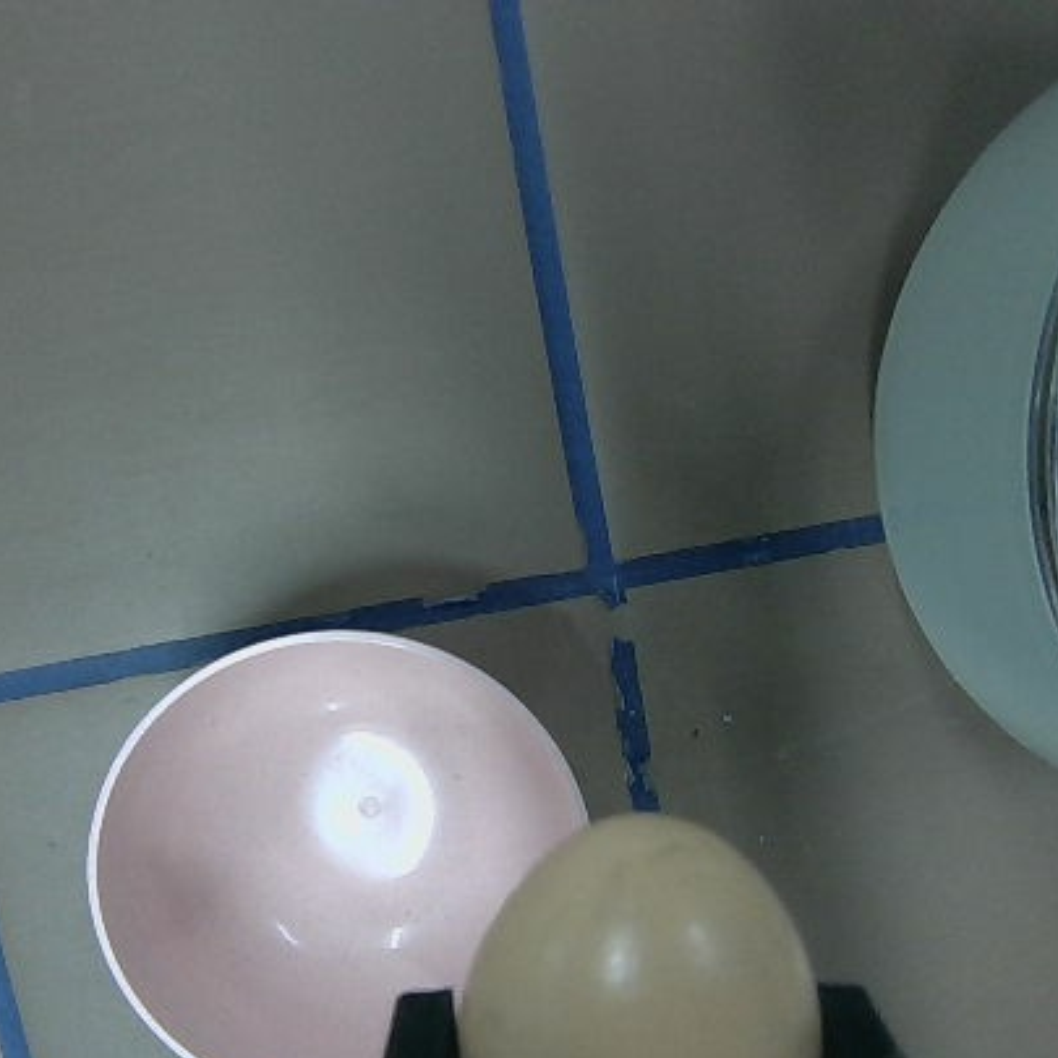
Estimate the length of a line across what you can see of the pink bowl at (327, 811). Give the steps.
True span ≈ 14.2 cm
Edge pixels: (159, 1036), (451, 657)
Apparent span = √((451 − 159)² + (1036 − 657)²) = 478 px
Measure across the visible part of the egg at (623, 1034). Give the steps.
True span ≈ 4.4 cm
Edge pixels: (461, 1034), (818, 1034)
Apparent span = 818 − 461 = 357 px
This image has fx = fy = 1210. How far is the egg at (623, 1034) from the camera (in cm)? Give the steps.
Depth = focal length × true span ÷ apparent span = 1210 × 4.4 ÷ 357 = 14.9 cm
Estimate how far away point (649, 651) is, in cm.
41.5
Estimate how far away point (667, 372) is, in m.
0.40
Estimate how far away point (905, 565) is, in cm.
38.4
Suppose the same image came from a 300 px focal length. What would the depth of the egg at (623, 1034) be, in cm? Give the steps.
Depth = focal length × true span ÷ apparent span = 300 × 4.4 ÷ 357 = 3.7 cm
